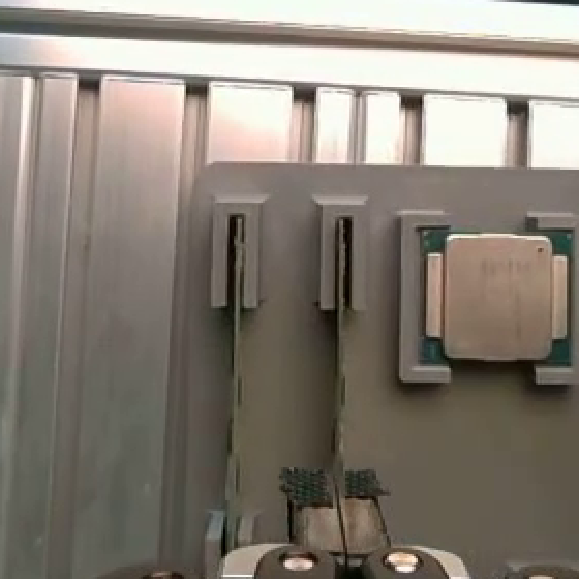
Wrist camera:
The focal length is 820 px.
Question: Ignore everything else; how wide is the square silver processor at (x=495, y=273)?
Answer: I'd say 3.7 centimetres.

